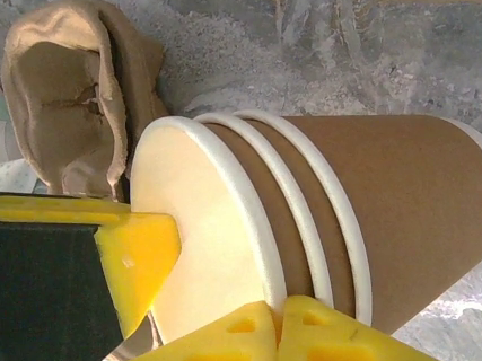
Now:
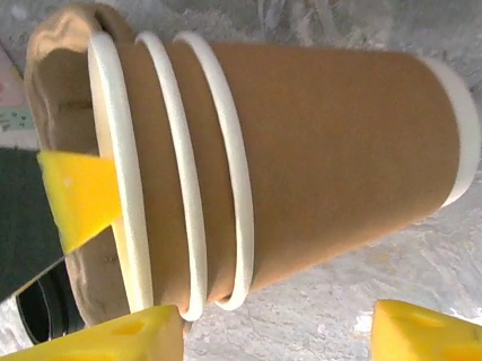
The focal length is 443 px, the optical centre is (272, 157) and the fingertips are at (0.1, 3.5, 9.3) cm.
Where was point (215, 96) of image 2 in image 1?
[323, 181]
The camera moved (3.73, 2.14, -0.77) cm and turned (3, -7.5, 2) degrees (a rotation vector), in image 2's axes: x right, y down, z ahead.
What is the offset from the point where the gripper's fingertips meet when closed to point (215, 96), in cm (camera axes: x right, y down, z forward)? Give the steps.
Match in image 1: (323, 181)
Lens distortion: small
With the camera's turn undone = (323, 181) rotated by (-3, 7.5, -2) degrees = (385, 202)
Disparity in x = 385 - 215 = 170 px
Pixels from centre = 385 - 272 = 113 px
Depth = (focal length * move right - pixels from centre * move ahead) / disparity = (443 * 3.73 - 113 * (-0.77)) / 170 = (1652.39 - (-87.01)) / 170 = 1739.4 / 170 = 10.2 cm
Right of the camera = (x - centre x) * depth / focal length = (215 - 272) * 10.2 / 443 = -1.3 cm
Down from the camera = (y - centre y) * depth / focal length = (96 - 157) * 10.2 / 443 = -1.4 cm
From the fingertips = (right, down, depth) - fingertips = (-1.3, -1.4, 10.2) - (0.1, 3.5, 9.3) = (-1.4, -4.9, 0.9) cm
Between the fingers? no
